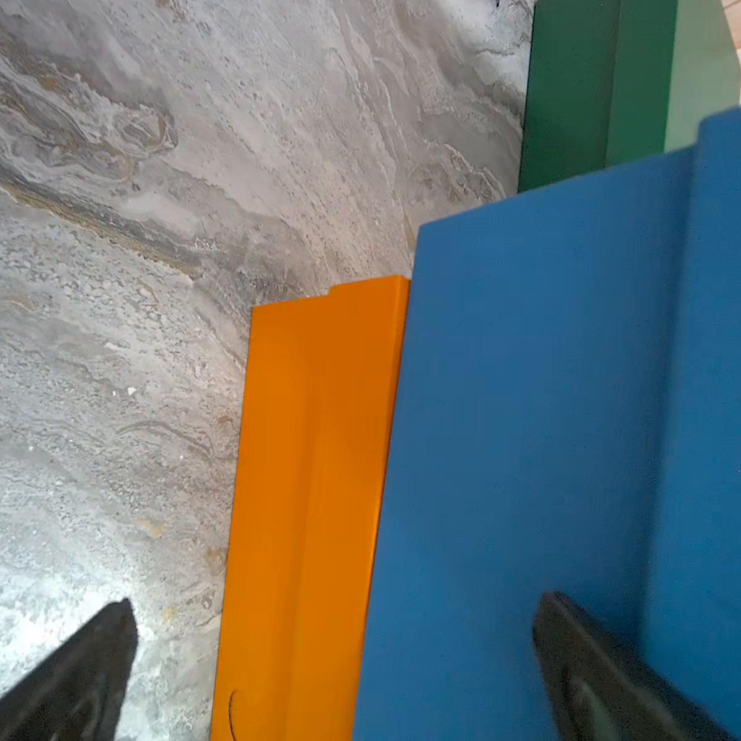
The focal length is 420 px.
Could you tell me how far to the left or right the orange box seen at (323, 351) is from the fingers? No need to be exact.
Left 6 mm.
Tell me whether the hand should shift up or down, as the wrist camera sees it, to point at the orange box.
Up.
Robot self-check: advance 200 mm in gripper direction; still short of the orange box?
No.
